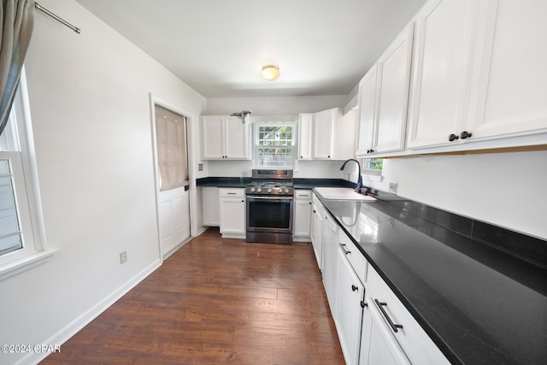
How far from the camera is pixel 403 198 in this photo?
1.57 metres

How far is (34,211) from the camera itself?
3.98 feet

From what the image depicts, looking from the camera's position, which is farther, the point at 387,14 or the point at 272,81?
the point at 272,81

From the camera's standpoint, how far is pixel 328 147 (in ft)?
9.62

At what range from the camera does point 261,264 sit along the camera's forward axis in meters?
2.36

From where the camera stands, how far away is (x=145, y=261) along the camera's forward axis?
2.10m

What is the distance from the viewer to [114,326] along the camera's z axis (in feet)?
4.83

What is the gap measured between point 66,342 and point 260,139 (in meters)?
3.16

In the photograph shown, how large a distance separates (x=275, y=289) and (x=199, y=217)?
1.98m

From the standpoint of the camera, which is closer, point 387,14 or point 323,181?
point 387,14

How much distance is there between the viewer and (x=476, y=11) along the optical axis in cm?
69

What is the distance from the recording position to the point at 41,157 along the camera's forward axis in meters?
1.21

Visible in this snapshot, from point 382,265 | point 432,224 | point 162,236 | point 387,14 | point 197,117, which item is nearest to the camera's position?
point 382,265

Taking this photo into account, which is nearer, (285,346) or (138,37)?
(285,346)

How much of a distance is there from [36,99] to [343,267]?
2.27m

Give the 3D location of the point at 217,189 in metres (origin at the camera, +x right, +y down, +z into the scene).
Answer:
(-1.00, 0.12, 3.30)

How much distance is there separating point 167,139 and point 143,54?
0.94 m

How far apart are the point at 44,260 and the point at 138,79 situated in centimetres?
176

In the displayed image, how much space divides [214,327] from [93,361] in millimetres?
760

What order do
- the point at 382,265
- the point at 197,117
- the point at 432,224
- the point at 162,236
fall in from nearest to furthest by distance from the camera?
the point at 382,265, the point at 432,224, the point at 162,236, the point at 197,117

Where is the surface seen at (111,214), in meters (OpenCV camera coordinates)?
(-1.48, 0.29, 1.69)

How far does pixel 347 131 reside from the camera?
9.16 feet

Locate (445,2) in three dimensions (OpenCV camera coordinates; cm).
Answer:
(78, -82, 84)
